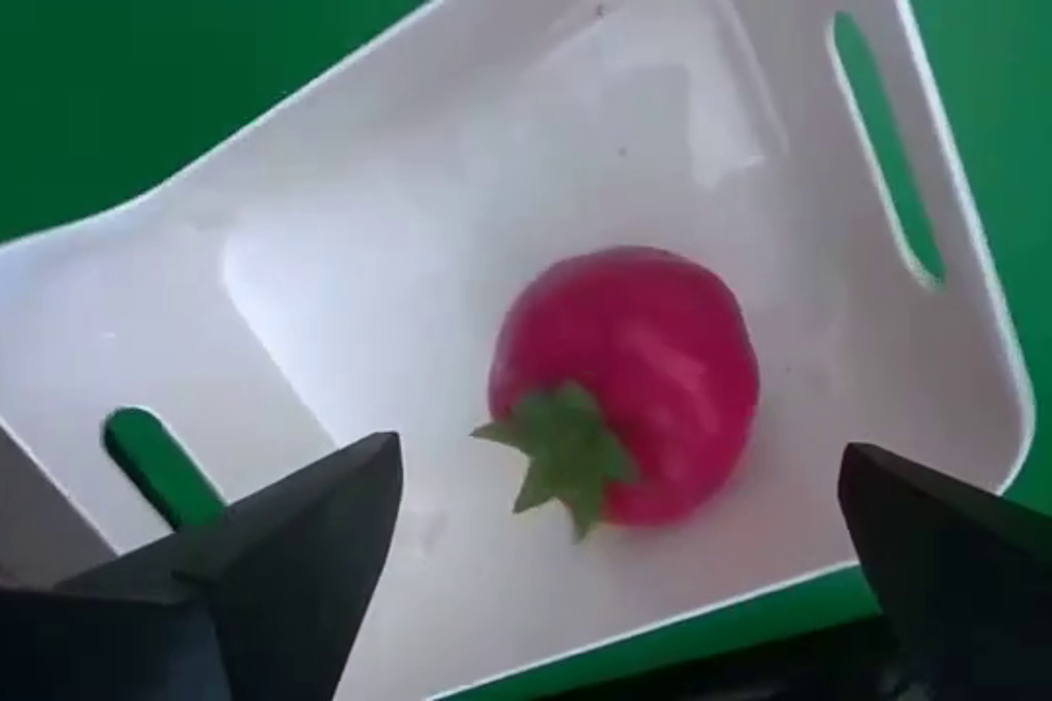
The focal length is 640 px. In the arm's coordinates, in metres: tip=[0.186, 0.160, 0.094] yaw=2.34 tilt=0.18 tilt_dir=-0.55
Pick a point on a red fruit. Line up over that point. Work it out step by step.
Red fruit: pixel (626, 363)
Where the gripper would land: (643, 369)
Gap right in the picture ≈ -0.004 m
Gap up in the picture ≈ 0.001 m
Picture right, in the arm's axes = (cos(yaw), sin(yaw)) = (cos(2.34), sin(2.34)) = (-0.696, 0.718)
Picture up, in the arm's axes = (-sin(yaw), cos(yaw)) = (-0.718, -0.696)
Move = gap right × picture right + gap up × picture up = -0.004 × (-0.696, 0.718) + 0.001 × (-0.718, -0.696) = (0.002, -0.004) m
Goal = tip + move = (0.186, 0.160) + (0.002, -0.004) = (0.188, 0.156) m
Distance to move = √(0.002² + (-0.004)²) = 0.004 m
Lined up to begin with (within 0.02 m)? 0.004 < 0.02, so yes
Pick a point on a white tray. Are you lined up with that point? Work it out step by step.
White tray: pixel (269, 304)
Where the gripper would land: (643, 369)
Gap right in the picture ≈ -0.130 m
Gap up in the picture ≈ -0.009 m (as if seen from straight overhead; perspective puts the point's pixel above the landing spot)
Picture right, in the arm's axes = (cos(yaw), sin(yaw)) = (cos(2.34), sin(2.34)) = (-0.696, 0.718)
Picture up, in the arm's axes = (-sin(yaw), cos(yaw)) = (-0.718, -0.696)
Move = gap right × picture right + gap up × picture up = -0.130 × (-0.696, 0.718) + (-0.009) × (-0.718, -0.696) = (0.097, -0.087) m
Goal = tip + move = (0.186, 0.160) + (0.097, -0.087) = (0.283, 0.073) m
Distance to move = √(0.097² + (-0.087)²) = 0.130 m
Lined up (within 0.02 m)? 0.130 ≥ 0.02, so no
